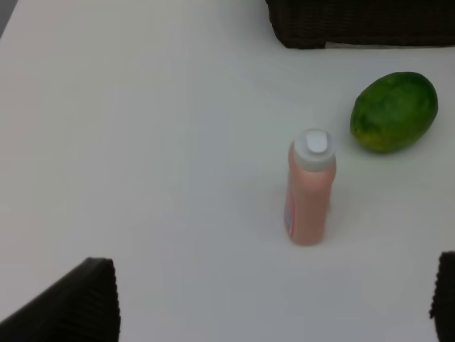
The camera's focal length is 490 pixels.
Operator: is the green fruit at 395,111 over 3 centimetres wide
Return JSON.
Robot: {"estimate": true}
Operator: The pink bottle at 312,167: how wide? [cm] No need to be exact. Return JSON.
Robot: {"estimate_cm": 3}
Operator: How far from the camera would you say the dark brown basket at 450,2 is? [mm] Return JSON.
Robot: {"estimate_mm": 477}
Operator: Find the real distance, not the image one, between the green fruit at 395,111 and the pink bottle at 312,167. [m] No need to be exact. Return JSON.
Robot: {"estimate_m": 0.13}
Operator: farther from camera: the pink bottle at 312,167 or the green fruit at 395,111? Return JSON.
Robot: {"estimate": "green fruit"}
